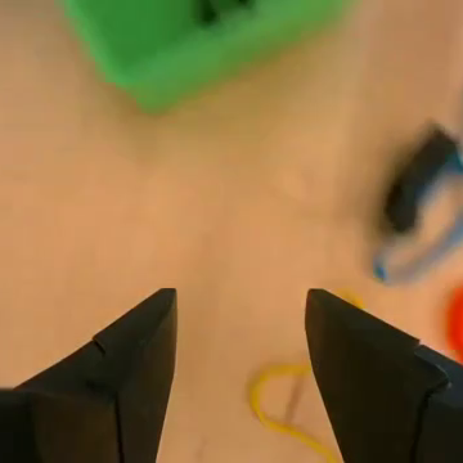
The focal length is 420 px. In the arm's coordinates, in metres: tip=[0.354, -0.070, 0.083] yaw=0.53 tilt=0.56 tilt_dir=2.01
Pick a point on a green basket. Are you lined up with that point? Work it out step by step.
Green basket: at (179, 64)
Going straight down, the gripper lands at: (213, 316)
Gap right in the image ~ -0.017 m
Gap up in the image ~ 0.095 m
Image right, in the arm's axes = (cos(yaw), sin(yaw)) = (cos(0.53), sin(0.53)) = (0.863, 0.506)
Image up, in the arm's axes = (-sin(yaw), cos(yaw)) = (-0.506, 0.863)
Move = gap right * image right + gap up * image up = -0.017 * (0.863, 0.506) + 0.095 * (-0.506, 0.863) = (-0.063, 0.073) m
Target = tip + move = (0.354, -0.070) + (-0.063, 0.073) = (0.291, 0.003) m
Distance to move = sqrt((-0.063)**2 + 0.073**2) = 0.096 m
Lined up (within 0.02 m)? 0.096 >= 0.02, so no
